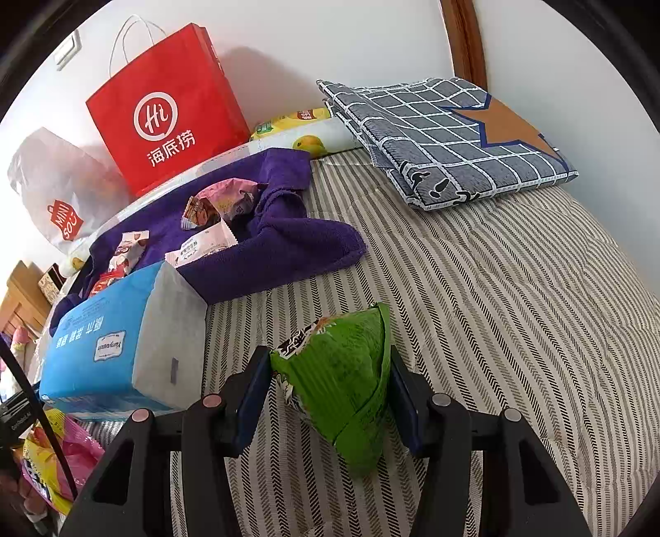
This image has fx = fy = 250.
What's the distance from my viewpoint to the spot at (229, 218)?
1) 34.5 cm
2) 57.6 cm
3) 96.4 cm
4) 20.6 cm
4
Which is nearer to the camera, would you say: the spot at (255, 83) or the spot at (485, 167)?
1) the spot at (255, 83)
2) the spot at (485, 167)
2
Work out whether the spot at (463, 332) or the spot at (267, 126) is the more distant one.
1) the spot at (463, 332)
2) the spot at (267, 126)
2
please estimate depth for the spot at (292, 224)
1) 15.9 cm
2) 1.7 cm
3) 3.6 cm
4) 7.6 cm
1
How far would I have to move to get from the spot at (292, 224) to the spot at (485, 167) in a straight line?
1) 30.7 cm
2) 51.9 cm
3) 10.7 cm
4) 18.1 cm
4
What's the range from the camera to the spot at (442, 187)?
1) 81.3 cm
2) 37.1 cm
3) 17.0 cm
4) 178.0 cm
3
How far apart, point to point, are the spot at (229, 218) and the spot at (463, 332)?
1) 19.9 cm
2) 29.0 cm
1
